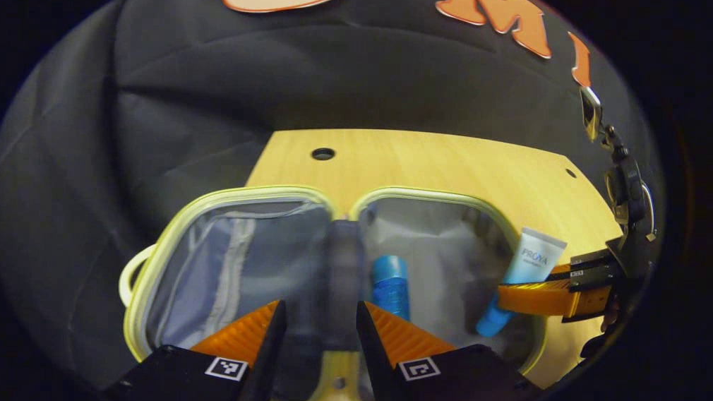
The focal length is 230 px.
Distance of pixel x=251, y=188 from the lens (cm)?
31.5
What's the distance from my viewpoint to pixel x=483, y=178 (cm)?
57.8
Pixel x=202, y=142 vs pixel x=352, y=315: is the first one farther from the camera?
yes
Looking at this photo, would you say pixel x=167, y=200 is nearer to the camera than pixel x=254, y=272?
no
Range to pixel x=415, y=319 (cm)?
24.2
